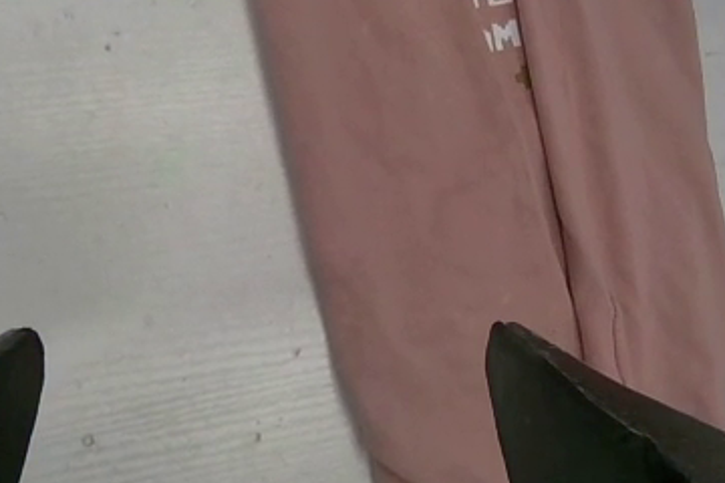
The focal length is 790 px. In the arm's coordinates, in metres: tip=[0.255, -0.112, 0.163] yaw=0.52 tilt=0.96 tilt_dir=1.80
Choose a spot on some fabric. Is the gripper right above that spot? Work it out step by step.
Fabric: pixel (486, 87)
Going straight down, the gripper lands at: (125, 294)
Error right in the picture ≈ 0.159 m
Error up in the picture ≈ 0.090 m
Picture right, in the arm's axes = (cos(yaw), sin(yaw)) = (cos(0.52), sin(0.52)) = (0.868, 0.497)
Picture up, in the arm's axes = (-sin(yaw), cos(yaw)) = (-0.497, 0.868)
Move = error right × picture right + error up × picture up = 0.159 × (0.868, 0.497) + 0.090 × (-0.497, 0.868) = (0.093, 0.157) m
Goal = tip + move = (0.255, -0.112) + (0.093, 0.157) = (0.348, 0.045) m
Distance to move = √(0.093² + 0.157²) = 0.182 m
Lined up (within 0.02 m)? 0.182 ≥ 0.02, so no
